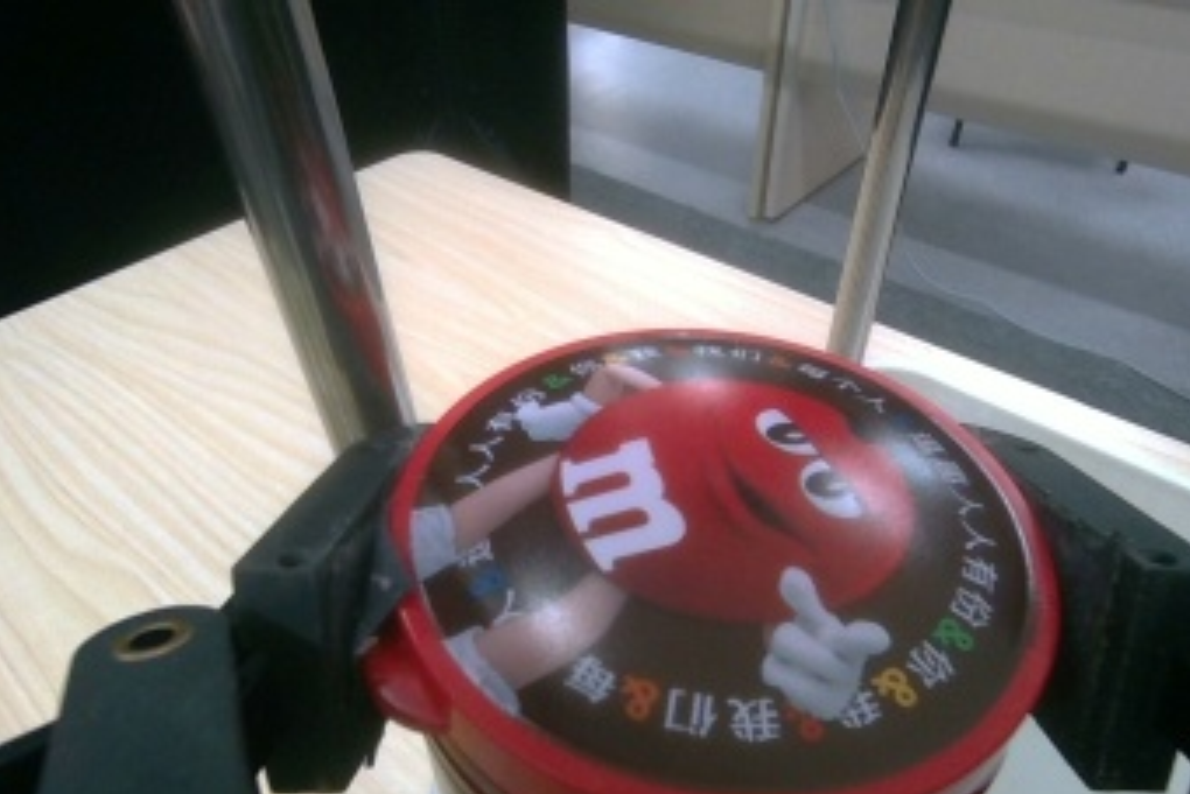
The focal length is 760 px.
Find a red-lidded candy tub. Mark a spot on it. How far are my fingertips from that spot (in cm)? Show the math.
Where the fingertips would meet: pixel (678, 463), depth ≈ 11.2 cm
Red-lidded candy tub: pixel (715, 540), depth ≈ 7.4 cm
Ahead = object depth - fingertip depth = 7.4 - 11.2 = -3.8 cm
Right of the fingertips ≈ 0.1 cm
Down from the fingertips ≈ 0.5 cm
Straight-line distance = √(ahead² + right² + down²) = √((-3.8)² + 0.1² + 0.5²) = 3.8 cm
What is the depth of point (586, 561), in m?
0.07
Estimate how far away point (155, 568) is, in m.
0.29
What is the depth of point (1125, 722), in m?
0.07
